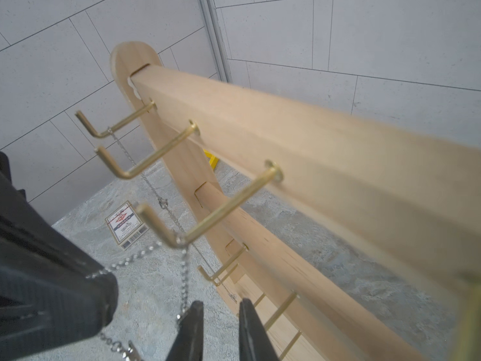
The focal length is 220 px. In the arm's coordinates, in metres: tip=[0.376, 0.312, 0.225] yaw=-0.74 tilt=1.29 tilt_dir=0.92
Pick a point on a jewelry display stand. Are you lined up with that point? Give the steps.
Jewelry display stand: pixel (356, 167)
Going straight down, the gripper lands: below the picture
Gap right in the picture ≈ 0.046 m
Gap up in the picture ≈ -0.003 m
Picture right, in the arm's axes = (cos(yaw), sin(yaw)) = (cos(-0.74), sin(-0.74)) = (0.738, -0.674)
Picture up, in the arm's axes = (-sin(yaw), cos(yaw)) = (0.674, 0.738)
Move = gap right × picture right + gap up × picture up = 0.046 × (0.738, -0.674) + (-0.003) × (0.674, 0.738) = (0.032, -0.033) m
New position = tip + move = (0.376, 0.312) + (0.032, -0.033) = (0.408, 0.279) m
Distance to move = √(0.032² + (-0.033)²) = 0.046 m
Lined up (within 0.02 m)? 0.046 ≥ 0.02, so no
